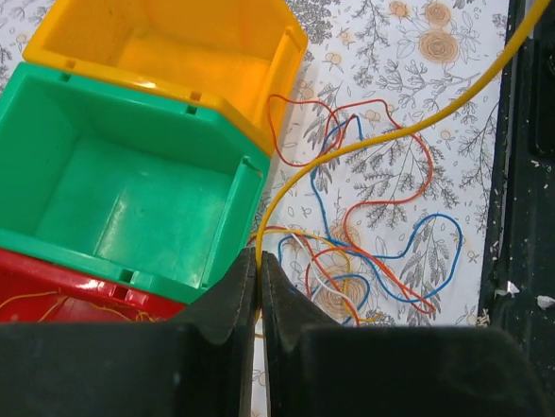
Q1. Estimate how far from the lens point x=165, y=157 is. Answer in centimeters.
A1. around 30.6 cm

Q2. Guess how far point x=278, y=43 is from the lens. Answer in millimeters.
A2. around 322 mm

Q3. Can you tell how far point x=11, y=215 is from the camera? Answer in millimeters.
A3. around 252 mm

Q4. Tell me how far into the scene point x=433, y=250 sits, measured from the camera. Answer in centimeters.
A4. around 30.4 cm

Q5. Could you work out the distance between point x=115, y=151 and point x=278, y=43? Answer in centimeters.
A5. around 16.7 cm

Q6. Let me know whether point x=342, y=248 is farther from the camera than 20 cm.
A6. yes

